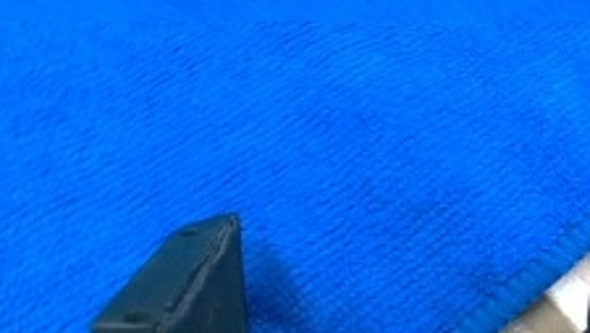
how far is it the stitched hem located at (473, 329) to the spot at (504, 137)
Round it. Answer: 4cm
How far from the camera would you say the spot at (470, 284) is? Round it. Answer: 11cm
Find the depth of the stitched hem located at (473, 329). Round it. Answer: 10cm
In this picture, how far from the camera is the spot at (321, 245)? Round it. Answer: 10cm
